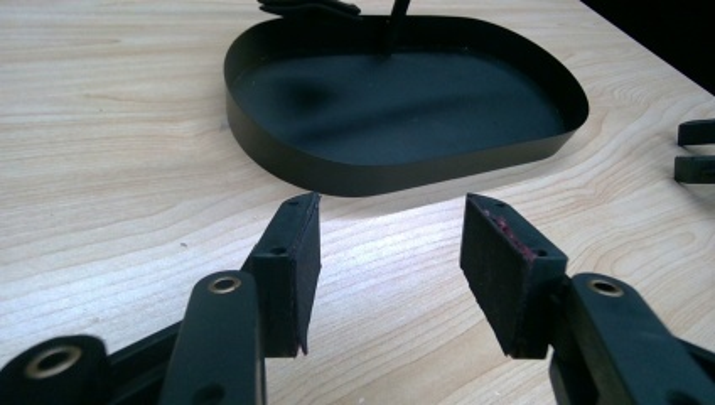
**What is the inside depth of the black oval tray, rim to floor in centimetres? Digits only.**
2.7

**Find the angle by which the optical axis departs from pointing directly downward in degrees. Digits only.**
39

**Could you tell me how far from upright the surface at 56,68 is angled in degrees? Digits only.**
90

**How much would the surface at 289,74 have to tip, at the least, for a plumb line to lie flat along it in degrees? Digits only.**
89

